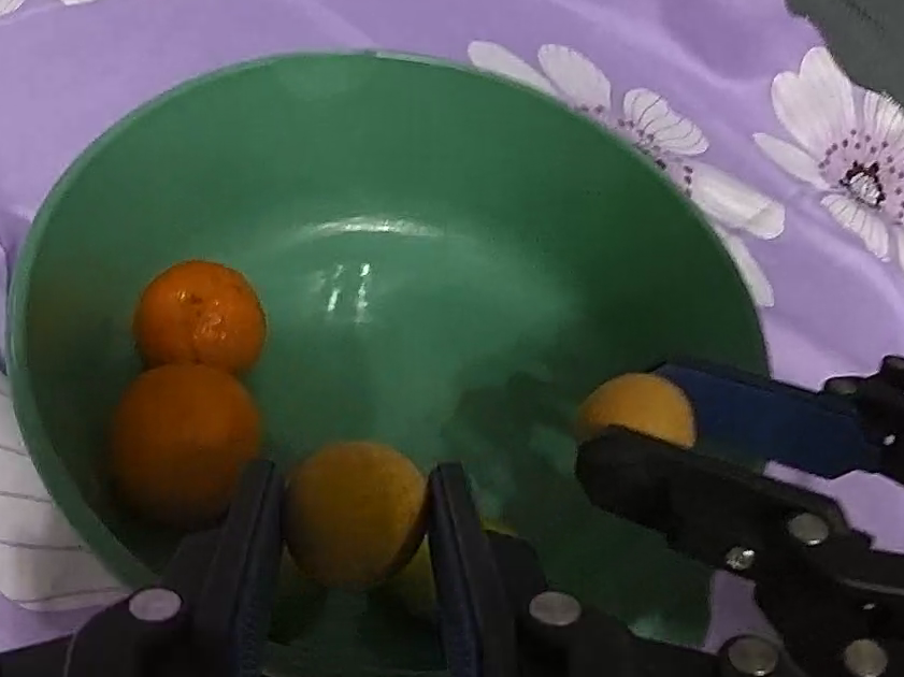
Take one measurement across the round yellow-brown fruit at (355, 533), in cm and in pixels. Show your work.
Real size ≈ 2.6 cm
Edge pixels: (353, 588), (359, 441)
Apparent size = √((359 - 353)² + (588 - 441)²) = 147 px
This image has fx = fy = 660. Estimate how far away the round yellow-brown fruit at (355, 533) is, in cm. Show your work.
Distance = focal length × real size / apparent size = 660 × 2.6 / 147 = 11.7 cm
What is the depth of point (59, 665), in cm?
6.8
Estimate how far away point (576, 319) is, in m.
0.25
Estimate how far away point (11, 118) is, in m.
0.28
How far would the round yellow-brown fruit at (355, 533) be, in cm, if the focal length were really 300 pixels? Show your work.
Distance = focal length × real size / apparent size = 300 × 2.6 / 147 = 5.3 cm
